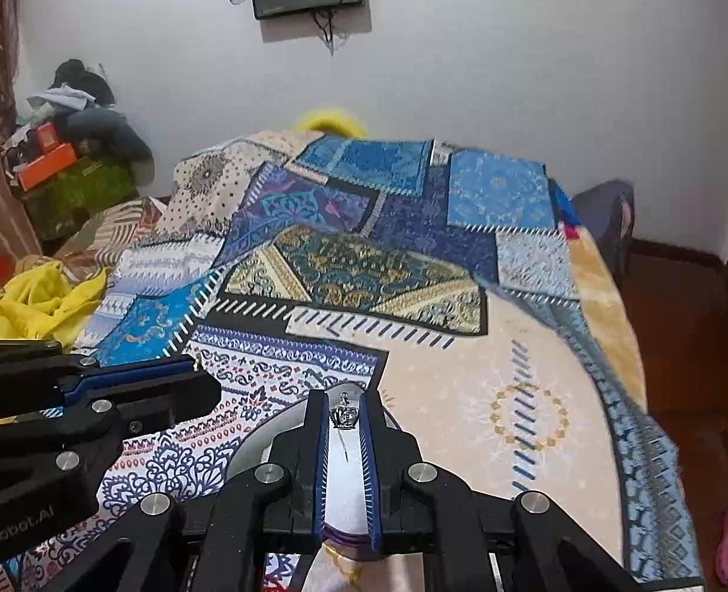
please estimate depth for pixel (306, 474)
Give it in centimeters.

7.6 cm

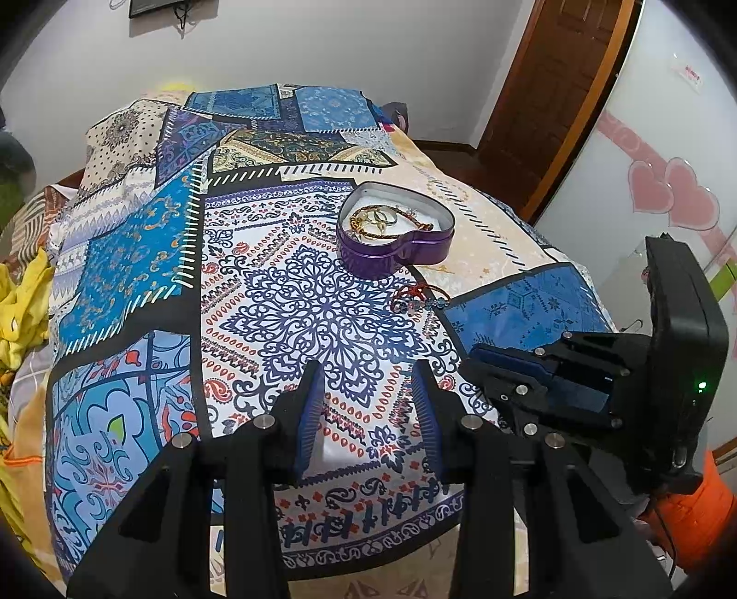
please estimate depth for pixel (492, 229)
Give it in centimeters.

27.4 cm

